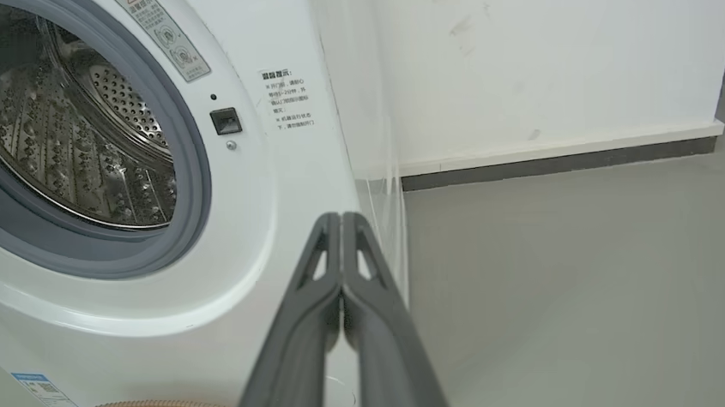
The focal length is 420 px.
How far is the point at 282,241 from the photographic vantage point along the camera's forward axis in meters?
0.402

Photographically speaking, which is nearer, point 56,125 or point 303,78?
point 303,78

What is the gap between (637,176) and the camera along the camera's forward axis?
945 millimetres

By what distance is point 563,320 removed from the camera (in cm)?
69.0

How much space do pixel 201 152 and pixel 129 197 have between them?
45.5 cm

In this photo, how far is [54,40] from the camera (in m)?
0.675

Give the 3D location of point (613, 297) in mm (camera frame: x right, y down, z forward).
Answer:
(407, 153, 707)

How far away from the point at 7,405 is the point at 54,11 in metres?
0.798

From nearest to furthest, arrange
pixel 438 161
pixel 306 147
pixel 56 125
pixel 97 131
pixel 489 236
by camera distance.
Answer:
pixel 306 147 → pixel 56 125 → pixel 97 131 → pixel 489 236 → pixel 438 161

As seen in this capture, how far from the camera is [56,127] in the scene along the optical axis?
66.7 cm

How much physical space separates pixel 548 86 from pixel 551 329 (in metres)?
0.499

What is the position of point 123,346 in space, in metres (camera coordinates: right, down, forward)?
(-0.311, 0.187, 0.529)

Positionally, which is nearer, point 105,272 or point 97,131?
point 105,272

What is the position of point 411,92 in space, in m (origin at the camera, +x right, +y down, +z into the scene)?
(0.105, -0.245, 0.933)

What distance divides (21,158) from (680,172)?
1228 millimetres

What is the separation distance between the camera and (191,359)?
532 millimetres

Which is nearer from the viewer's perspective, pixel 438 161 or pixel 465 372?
pixel 465 372

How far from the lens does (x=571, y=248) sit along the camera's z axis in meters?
0.814

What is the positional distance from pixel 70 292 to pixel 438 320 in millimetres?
558

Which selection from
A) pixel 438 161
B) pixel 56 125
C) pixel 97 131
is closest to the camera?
pixel 56 125

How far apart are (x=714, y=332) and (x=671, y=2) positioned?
58.0 cm

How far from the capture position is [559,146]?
96.5 centimetres

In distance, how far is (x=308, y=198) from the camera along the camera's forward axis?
1.217ft
